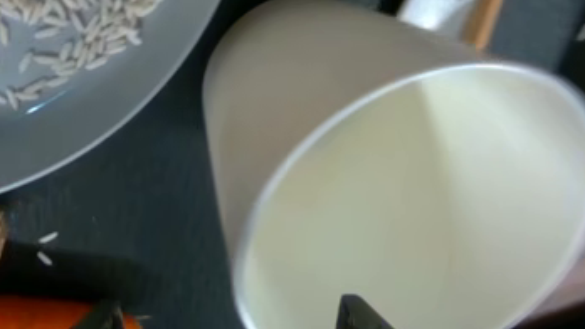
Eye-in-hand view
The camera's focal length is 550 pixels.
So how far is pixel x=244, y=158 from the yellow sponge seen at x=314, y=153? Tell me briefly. I don't see a yellow sponge.
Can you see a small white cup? Yes
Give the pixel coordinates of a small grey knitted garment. This image doesn't seem to have a small grey knitted garment in it.
